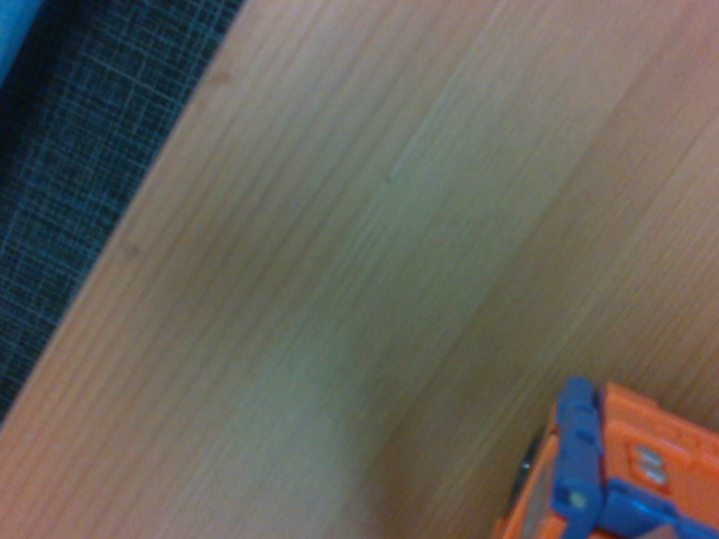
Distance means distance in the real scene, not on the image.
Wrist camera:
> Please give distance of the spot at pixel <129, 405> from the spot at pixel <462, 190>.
Best guess: 14.4 centimeters.
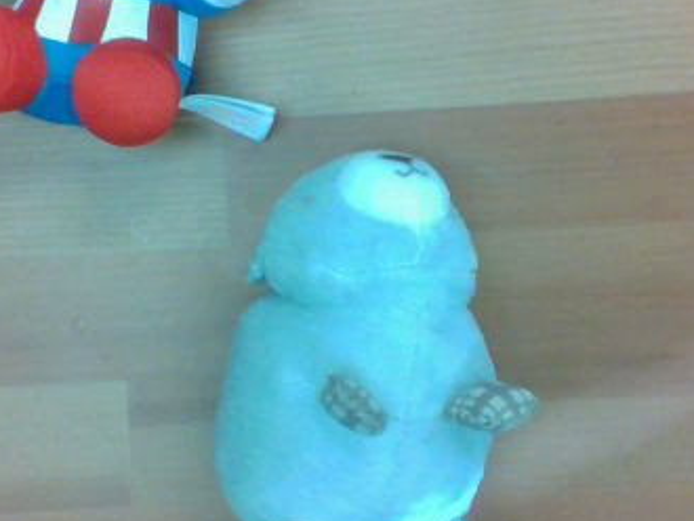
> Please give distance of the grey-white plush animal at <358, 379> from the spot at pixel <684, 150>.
Best guess: 14.6 centimeters.
